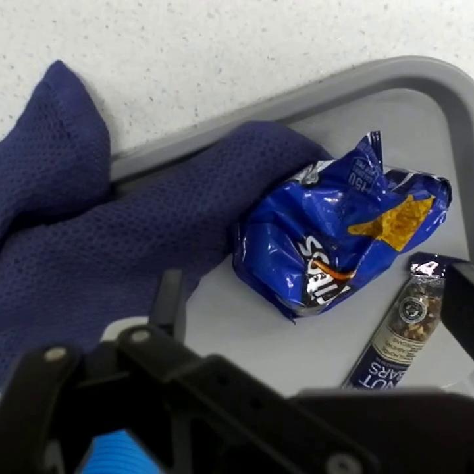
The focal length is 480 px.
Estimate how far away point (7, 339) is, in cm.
28.5
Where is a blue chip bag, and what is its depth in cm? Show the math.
Location: (349, 214)
Edges: (251, 286), (409, 171)
Size in the image = sqrt((409 - 251)^2 + (286 - 171)^2) = 195 px
True size ≈ 11.4 cm
Distance from the camera = focal length * true size / size in the image = 480 * 11.4 / 195 = 28.1 cm
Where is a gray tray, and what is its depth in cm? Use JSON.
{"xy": [411, 97], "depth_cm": 29.3}
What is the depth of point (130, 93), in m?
0.30
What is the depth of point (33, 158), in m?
0.27
